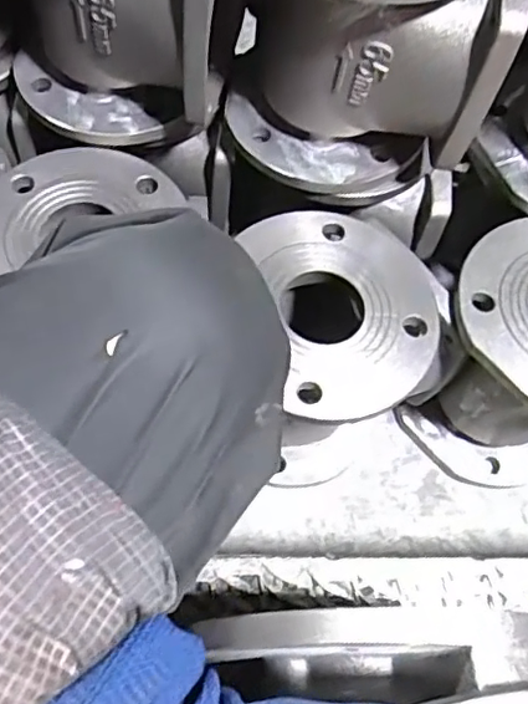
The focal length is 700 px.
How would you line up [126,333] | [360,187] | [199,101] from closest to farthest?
[126,333]
[199,101]
[360,187]

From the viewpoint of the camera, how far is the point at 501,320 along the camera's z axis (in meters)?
0.553

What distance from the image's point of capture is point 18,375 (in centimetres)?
25.0

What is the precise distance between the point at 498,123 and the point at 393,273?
185 mm

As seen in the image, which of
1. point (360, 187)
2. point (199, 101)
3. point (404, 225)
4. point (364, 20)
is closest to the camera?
point (364, 20)

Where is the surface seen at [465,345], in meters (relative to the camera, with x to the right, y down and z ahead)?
(0.155, -0.006, 0.557)

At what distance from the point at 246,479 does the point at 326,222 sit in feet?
1.064

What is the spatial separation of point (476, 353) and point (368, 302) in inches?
3.59

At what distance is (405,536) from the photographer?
26.86 inches

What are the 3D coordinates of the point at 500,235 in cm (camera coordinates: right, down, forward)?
(19.1, -9.5, 58.4)

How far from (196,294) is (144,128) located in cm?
36.1

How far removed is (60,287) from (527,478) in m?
0.569

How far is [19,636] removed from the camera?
0.167 meters

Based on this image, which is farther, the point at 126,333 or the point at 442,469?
the point at 442,469

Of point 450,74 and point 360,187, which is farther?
point 360,187

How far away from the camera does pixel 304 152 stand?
58.6 cm

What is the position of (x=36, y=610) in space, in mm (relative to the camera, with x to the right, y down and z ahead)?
(-56, 63, 169)

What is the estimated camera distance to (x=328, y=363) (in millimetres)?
525

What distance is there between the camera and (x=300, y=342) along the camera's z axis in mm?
526

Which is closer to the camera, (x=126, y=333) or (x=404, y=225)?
(x=126, y=333)

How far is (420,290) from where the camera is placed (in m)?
0.543

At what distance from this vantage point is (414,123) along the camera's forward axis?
0.524 metres

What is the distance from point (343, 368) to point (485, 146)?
23.9 centimetres
